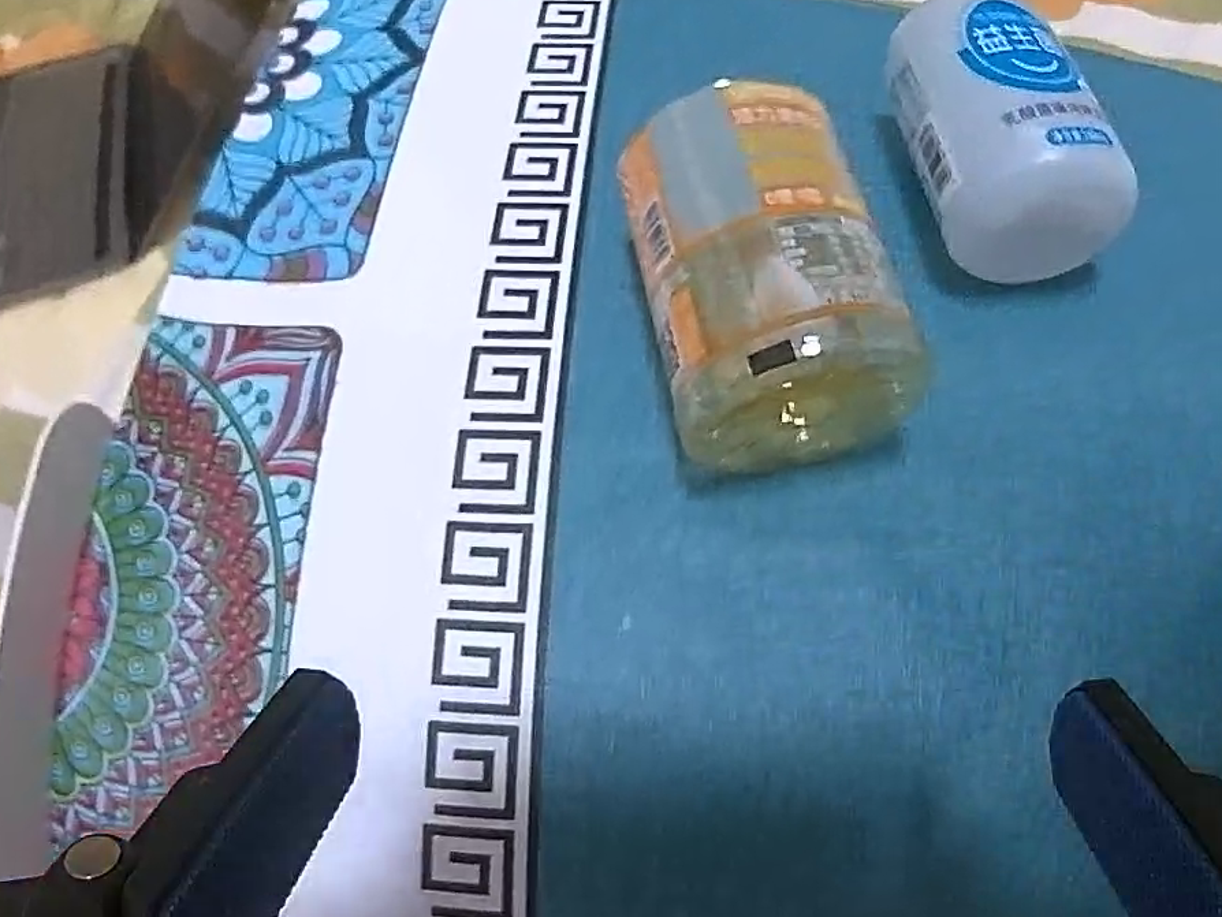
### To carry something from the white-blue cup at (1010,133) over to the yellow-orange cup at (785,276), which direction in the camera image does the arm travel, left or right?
Left

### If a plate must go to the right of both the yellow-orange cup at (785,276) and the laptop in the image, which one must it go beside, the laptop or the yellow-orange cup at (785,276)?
The yellow-orange cup

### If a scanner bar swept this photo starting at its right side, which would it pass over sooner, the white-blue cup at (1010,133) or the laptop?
The white-blue cup

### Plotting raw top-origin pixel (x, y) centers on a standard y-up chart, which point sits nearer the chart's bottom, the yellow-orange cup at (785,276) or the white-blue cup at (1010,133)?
The white-blue cup

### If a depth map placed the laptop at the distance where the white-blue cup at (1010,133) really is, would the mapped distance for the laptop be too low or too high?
Too low

